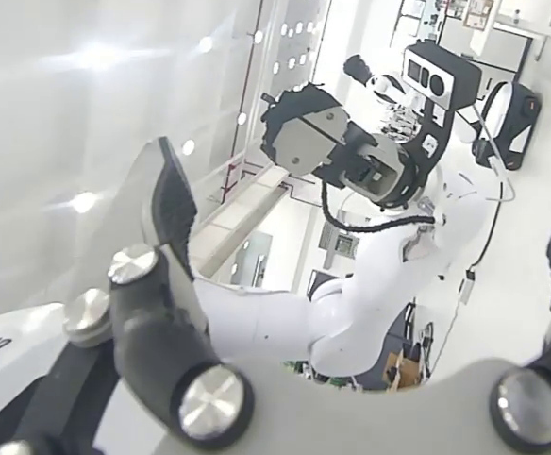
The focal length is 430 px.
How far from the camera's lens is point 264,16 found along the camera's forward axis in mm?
7555

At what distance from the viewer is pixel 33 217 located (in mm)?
6056

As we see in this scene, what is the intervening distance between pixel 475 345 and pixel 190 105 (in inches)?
225.94

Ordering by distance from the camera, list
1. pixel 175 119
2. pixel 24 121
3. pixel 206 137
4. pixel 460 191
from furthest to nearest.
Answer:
1. pixel 206 137
2. pixel 175 119
3. pixel 24 121
4. pixel 460 191

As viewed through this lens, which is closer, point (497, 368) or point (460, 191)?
point (497, 368)

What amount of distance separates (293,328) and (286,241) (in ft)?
24.718

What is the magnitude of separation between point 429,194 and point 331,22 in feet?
25.378

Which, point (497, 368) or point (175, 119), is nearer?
point (497, 368)

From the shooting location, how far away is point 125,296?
9.2cm

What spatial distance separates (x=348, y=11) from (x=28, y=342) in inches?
303.72

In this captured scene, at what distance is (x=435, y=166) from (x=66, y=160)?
631.2cm

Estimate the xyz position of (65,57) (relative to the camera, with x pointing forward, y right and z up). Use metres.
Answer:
(5.376, -2.463, 2.083)

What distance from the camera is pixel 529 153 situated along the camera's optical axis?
2684 mm

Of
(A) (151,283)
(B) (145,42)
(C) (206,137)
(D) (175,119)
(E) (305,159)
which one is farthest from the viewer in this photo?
(C) (206,137)

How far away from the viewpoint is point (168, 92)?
22.113 feet

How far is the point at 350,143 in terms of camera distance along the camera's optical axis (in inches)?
12.22

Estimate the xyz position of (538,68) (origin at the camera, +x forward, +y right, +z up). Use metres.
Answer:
(2.757, 2.040, 1.189)

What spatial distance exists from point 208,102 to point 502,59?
5.478 meters

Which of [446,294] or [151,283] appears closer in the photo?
[151,283]

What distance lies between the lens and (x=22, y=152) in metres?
5.570

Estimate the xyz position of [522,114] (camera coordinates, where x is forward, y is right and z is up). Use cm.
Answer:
(258.1, 171.9, 74.6)

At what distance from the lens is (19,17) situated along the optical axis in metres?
4.799

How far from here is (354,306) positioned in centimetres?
58.9
